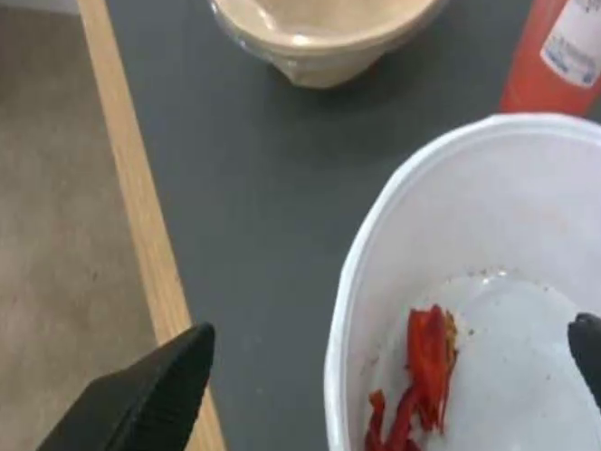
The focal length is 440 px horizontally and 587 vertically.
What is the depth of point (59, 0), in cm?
132.9
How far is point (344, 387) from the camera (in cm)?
17.2
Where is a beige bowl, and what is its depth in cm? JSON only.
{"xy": [352, 5], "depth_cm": 36.5}
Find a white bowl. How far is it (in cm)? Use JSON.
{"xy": [521, 223], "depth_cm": 26.4}
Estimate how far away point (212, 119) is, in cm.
31.8
